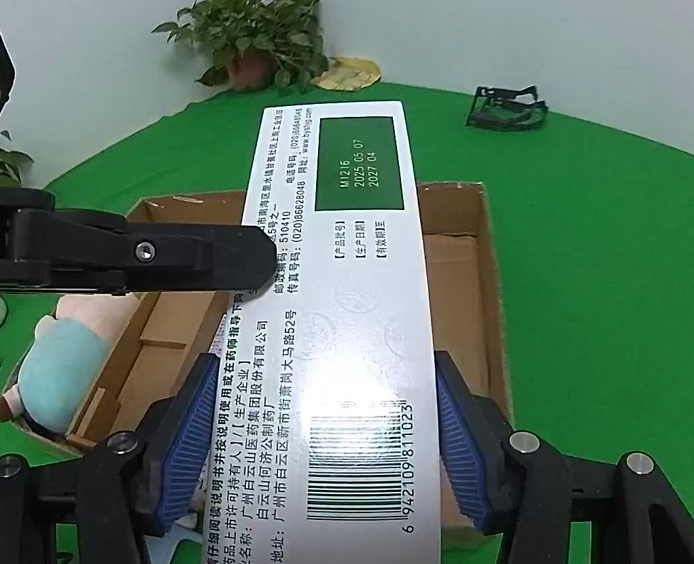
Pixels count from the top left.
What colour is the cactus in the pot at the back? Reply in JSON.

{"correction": "It isn't a cactus; it's a leafy plant", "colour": "green"}

Length of the straight line joining pixel (x=478, y=431) and pixel (x=60, y=191) (cm)?

120.9 cm.

Estimate the real-world distance between the potted plant at (x=262, y=41) and the green table at (x=629, y=295). Report lengths in cm.

103.7 cm.

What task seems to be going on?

Gripping and moving a medicine box

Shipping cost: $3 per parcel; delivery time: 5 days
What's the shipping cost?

$3 per parcel

How much distance separates the camera from the green table at (x=629, y=295) (cm)?

48.8 cm.

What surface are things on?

A green-covered surface

